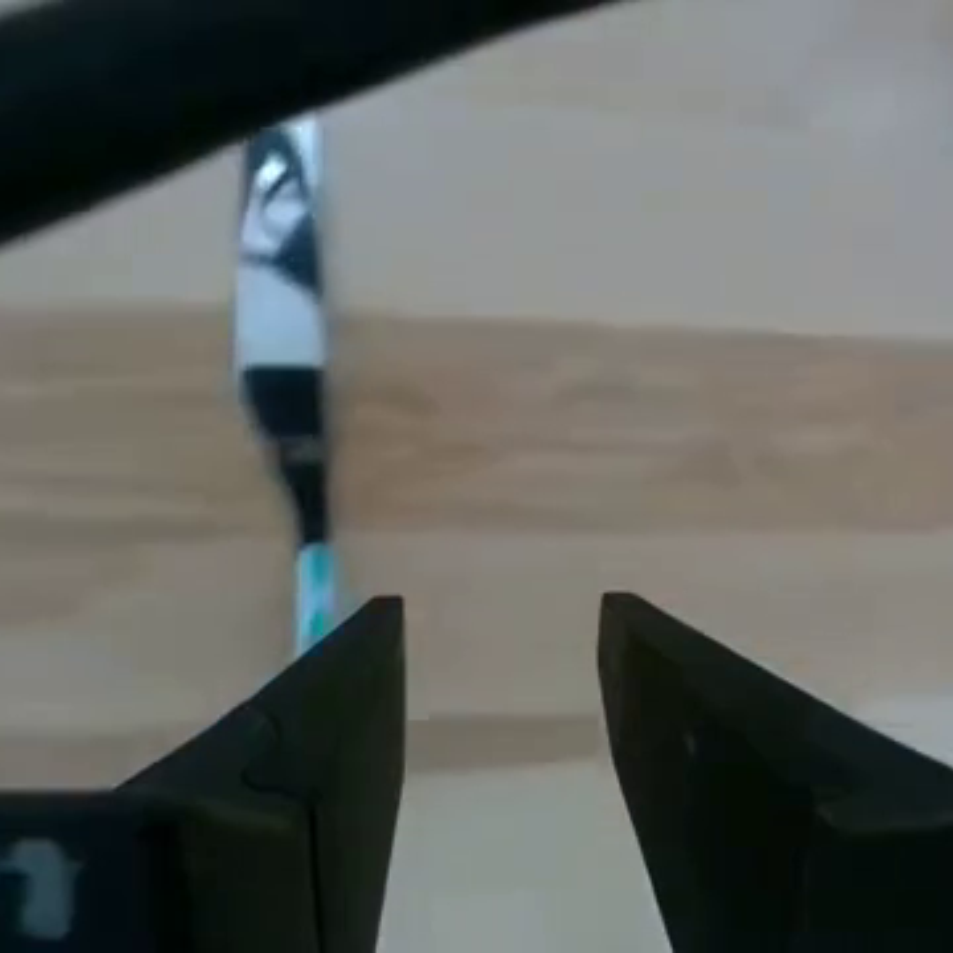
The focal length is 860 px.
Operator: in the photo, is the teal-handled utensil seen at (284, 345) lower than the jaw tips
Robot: No.
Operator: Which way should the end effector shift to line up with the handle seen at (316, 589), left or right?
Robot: Left.
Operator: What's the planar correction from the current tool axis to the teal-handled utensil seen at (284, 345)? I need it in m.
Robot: 0.043 m to the left, 0.020 m up.
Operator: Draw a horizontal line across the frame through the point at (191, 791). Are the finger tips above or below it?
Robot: Above.
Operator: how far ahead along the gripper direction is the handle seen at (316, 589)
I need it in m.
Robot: Approximately 0.084 m.
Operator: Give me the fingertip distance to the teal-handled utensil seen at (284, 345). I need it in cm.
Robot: Approximately 10.1 cm.
